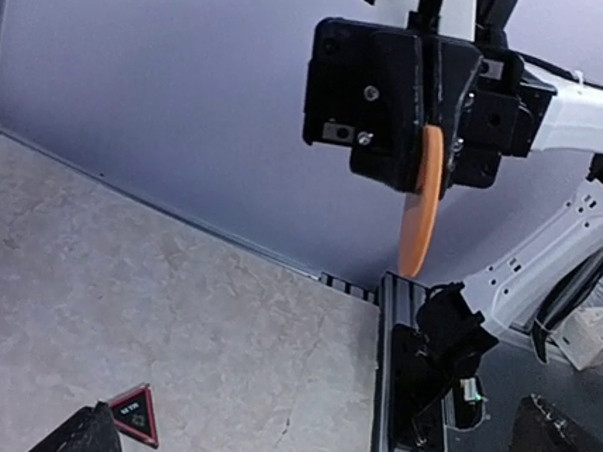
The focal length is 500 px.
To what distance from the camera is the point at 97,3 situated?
2.001ft

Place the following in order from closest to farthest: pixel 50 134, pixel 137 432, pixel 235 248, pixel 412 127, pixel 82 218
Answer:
1. pixel 412 127
2. pixel 137 432
3. pixel 82 218
4. pixel 235 248
5. pixel 50 134

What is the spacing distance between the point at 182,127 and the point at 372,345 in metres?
0.402

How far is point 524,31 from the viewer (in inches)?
22.08

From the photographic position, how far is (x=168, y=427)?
43.7 centimetres

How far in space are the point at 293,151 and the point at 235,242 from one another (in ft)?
0.543

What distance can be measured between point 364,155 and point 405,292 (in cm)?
56.9

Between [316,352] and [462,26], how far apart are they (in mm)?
456

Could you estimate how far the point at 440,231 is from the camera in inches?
28.77

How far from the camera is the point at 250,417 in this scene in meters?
0.482

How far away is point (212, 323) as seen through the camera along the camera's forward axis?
0.564 m

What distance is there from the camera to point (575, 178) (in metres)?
0.654

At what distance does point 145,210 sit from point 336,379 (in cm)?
34.1

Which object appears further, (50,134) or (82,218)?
(50,134)

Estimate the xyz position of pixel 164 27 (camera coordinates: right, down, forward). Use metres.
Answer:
(-0.187, -0.265, 0.618)

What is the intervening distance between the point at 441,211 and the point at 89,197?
50.2cm

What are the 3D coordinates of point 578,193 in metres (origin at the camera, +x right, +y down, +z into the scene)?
(0.289, -0.030, 0.466)

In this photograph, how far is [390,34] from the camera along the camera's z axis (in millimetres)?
190

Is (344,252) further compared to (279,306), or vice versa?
(344,252)

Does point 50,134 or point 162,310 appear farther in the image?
point 50,134

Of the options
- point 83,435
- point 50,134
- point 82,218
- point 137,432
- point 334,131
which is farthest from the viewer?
point 50,134

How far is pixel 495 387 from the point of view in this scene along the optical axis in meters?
0.647

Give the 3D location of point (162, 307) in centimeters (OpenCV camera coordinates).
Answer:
(-15.8, 9.4, 55.1)
